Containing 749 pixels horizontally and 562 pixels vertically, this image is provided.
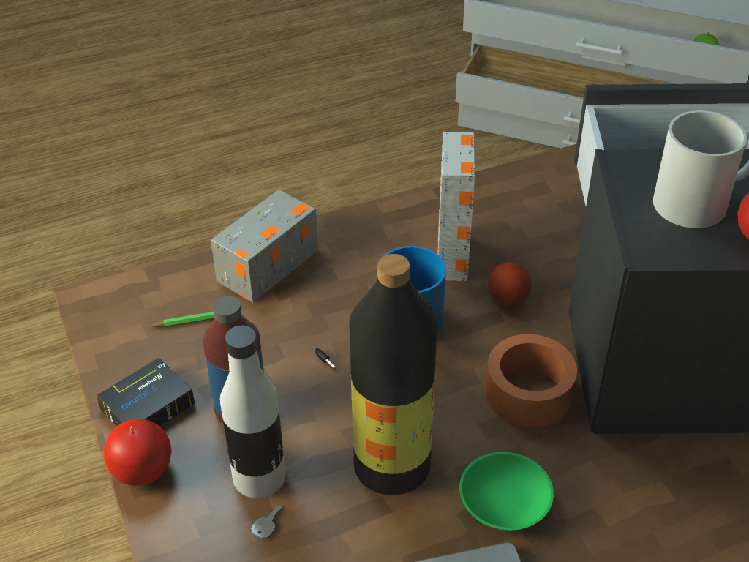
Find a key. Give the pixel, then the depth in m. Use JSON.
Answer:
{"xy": [265, 525], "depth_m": 1.187}

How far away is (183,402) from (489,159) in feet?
6.018

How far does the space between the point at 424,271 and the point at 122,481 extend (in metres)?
0.459

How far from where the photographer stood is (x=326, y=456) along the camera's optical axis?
4.126 ft

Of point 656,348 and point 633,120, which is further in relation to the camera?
point 633,120

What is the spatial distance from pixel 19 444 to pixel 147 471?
3.985ft

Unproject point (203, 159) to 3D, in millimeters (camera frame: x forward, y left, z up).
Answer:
(2991, 468, 332)

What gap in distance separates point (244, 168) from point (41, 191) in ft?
1.772

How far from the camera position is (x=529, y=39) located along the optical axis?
9.225 ft

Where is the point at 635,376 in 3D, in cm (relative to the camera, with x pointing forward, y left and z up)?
(120.7, -28.8, -10.6)

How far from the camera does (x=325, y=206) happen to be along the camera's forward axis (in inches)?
111.96

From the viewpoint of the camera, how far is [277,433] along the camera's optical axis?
1167 mm

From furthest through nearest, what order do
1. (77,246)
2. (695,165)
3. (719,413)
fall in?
(77,246)
(719,413)
(695,165)

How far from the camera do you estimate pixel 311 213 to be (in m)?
1.456

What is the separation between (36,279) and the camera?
2654 mm

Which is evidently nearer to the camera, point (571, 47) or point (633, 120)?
point (633, 120)

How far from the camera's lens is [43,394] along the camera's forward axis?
239.0cm

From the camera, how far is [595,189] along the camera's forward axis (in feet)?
4.084
